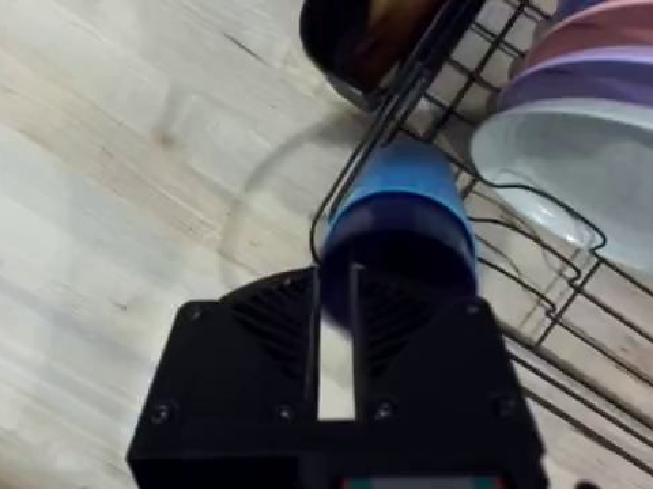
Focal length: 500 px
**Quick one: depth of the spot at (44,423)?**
0.399 metres

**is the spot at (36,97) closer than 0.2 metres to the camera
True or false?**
False

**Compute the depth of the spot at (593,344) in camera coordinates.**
0.380 metres

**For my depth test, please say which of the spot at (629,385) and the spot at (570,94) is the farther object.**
The spot at (629,385)

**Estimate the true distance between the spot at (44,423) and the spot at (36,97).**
0.253 metres

